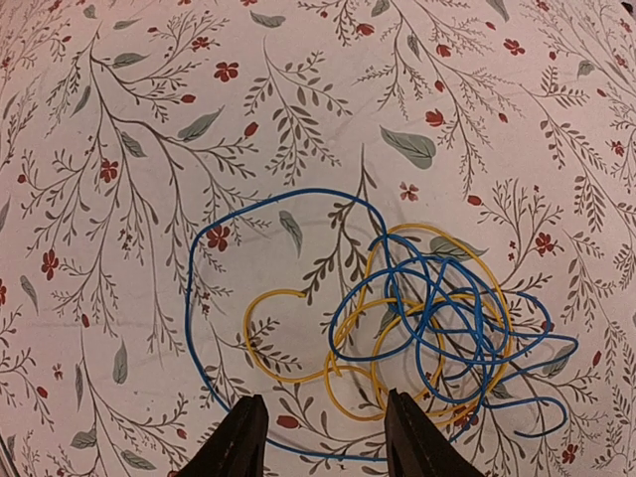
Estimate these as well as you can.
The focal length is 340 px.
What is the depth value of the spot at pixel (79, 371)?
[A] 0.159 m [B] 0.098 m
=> [A] 0.159 m
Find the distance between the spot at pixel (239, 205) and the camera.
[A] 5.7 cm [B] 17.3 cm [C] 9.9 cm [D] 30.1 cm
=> [B] 17.3 cm
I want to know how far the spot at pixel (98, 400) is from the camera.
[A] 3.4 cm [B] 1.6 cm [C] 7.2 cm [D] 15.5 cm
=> [D] 15.5 cm
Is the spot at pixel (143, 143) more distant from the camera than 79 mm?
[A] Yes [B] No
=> [A] Yes
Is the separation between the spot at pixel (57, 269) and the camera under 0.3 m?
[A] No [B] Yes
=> [B] Yes
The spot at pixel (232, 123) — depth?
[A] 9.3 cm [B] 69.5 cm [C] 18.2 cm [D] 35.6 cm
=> [C] 18.2 cm
